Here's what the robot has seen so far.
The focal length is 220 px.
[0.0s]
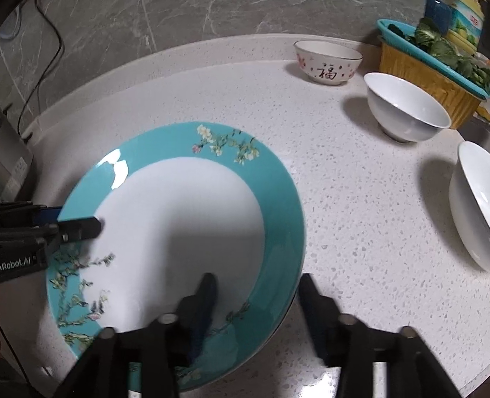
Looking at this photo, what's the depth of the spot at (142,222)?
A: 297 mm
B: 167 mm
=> B
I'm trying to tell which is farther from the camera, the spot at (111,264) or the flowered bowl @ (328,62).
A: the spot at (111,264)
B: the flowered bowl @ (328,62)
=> B
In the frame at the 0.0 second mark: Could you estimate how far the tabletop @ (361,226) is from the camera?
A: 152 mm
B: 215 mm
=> A
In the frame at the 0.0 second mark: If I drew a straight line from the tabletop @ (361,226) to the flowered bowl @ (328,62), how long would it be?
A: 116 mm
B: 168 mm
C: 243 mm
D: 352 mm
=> C
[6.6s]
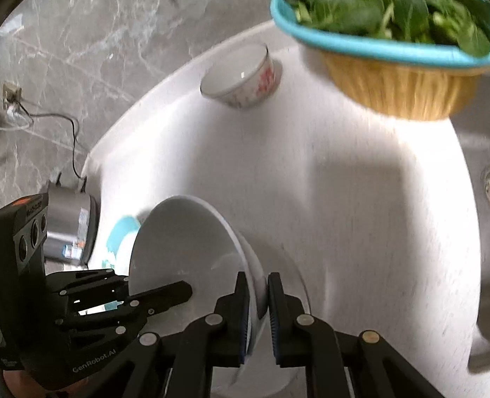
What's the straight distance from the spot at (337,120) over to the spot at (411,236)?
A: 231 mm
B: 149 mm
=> B
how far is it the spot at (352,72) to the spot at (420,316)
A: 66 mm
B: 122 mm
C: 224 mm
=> C
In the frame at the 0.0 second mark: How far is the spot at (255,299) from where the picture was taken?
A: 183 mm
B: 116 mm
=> B
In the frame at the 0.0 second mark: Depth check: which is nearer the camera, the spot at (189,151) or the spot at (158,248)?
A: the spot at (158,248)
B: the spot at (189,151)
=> A
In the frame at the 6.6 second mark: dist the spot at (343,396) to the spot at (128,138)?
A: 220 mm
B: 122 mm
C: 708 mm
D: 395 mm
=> C
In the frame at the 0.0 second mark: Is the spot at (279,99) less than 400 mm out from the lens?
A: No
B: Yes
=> B
